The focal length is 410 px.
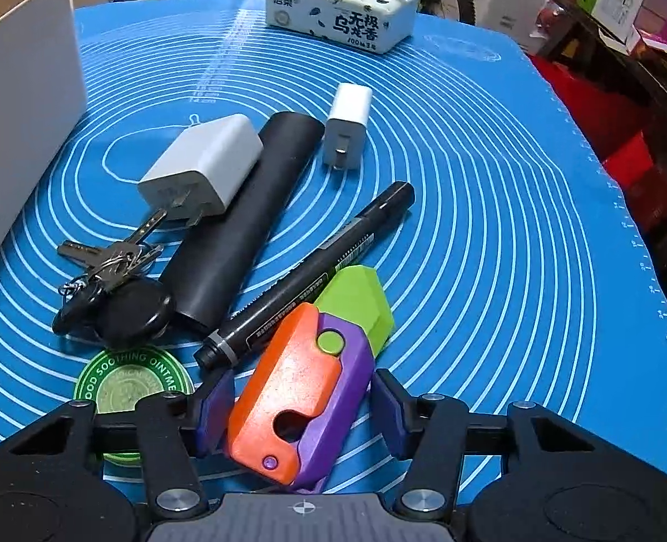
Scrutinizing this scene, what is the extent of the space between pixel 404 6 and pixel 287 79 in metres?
0.147

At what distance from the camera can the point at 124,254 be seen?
0.183m

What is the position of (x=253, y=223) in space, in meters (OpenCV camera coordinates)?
(-0.039, -0.023, 0.200)

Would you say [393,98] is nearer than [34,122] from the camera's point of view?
No

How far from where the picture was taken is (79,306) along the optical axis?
0.509 feet

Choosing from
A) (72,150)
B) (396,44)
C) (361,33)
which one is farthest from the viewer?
(396,44)

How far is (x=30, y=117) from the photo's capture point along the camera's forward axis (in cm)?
18.2

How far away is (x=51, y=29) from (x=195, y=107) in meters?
0.125

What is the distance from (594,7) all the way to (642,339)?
0.922 meters

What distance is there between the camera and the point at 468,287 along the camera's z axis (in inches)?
8.15

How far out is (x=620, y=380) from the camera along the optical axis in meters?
0.184

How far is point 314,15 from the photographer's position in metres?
0.347

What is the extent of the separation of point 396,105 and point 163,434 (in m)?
0.292

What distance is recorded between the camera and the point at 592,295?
216 mm

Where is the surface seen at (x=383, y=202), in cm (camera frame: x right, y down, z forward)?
(2.6, -3.5, 21.4)

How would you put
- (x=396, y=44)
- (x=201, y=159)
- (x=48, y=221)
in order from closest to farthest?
1. (x=201, y=159)
2. (x=48, y=221)
3. (x=396, y=44)

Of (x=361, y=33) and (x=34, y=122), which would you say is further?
(x=361, y=33)

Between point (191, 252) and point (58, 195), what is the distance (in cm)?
11.5

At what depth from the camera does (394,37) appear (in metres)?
0.353

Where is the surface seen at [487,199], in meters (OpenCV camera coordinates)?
(0.098, -0.046, 0.250)

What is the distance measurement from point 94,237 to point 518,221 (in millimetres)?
250

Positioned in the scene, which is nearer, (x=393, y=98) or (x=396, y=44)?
(x=393, y=98)

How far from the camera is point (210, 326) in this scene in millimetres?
168
